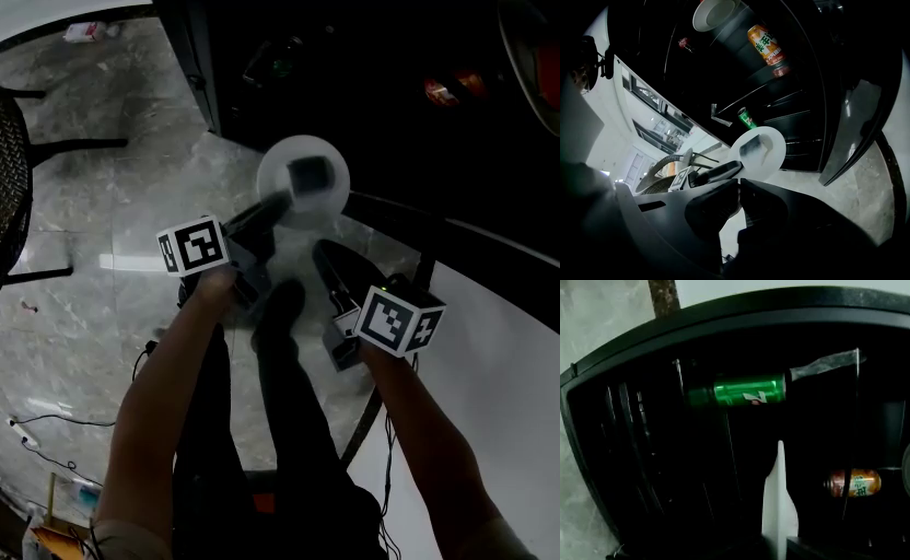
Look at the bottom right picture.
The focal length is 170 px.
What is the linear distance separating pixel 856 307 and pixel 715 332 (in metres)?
0.12

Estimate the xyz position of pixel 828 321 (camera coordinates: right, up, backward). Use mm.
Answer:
(69, 81, -120)

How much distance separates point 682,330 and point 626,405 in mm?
165

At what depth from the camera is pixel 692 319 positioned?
0.491 feet

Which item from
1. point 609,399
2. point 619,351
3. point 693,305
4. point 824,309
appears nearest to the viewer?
point 824,309

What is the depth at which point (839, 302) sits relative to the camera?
11.2 cm

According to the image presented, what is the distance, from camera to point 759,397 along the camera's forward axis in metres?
0.26

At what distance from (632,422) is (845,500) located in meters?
0.33

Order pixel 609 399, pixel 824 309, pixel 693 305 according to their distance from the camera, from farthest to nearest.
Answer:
1. pixel 609 399
2. pixel 693 305
3. pixel 824 309

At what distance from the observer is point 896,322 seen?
0.326 feet

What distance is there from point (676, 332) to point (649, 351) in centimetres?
3.5

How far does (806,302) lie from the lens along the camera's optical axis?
4.74 inches

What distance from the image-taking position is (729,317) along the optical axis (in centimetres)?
14.0

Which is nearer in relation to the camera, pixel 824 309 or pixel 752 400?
pixel 824 309

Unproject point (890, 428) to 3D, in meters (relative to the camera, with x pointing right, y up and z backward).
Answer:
(0.367, -0.005, -0.314)

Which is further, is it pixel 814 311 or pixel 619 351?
pixel 619 351

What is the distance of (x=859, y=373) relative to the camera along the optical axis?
0.15 metres

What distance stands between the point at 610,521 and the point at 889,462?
66.2 centimetres

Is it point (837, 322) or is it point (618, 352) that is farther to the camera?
point (618, 352)

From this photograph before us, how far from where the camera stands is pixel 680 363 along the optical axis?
20.7cm

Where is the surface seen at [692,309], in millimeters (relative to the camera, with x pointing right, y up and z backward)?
(-40, 99, -149)

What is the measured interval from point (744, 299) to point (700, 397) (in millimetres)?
180

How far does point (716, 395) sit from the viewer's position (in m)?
0.28
